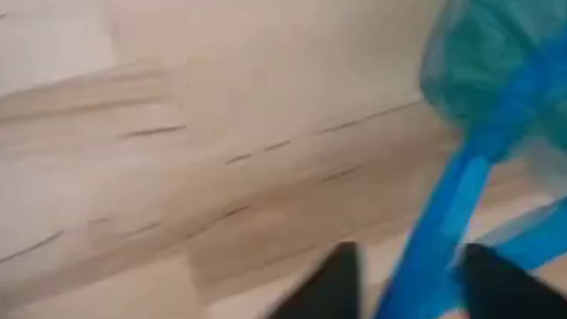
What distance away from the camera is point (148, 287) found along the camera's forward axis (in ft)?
0.810

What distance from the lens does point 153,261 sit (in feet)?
0.810

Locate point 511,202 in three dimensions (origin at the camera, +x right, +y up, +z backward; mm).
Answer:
(119, -22, -258)

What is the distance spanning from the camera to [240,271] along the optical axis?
0.819ft

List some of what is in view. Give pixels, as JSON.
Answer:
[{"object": "trash bag", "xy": [413, 316]}]

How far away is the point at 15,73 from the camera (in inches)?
9.52

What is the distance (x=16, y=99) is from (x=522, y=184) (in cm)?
24.0

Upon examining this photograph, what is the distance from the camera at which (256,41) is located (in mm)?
249

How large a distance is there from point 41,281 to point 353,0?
189mm

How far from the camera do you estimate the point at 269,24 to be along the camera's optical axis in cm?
24.9

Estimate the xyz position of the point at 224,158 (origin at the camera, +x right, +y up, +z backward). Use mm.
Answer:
(-26, 0, -248)

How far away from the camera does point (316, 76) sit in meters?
0.251

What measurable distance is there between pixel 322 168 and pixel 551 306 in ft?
0.606

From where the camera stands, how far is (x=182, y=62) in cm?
24.7

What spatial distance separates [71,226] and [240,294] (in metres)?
0.079
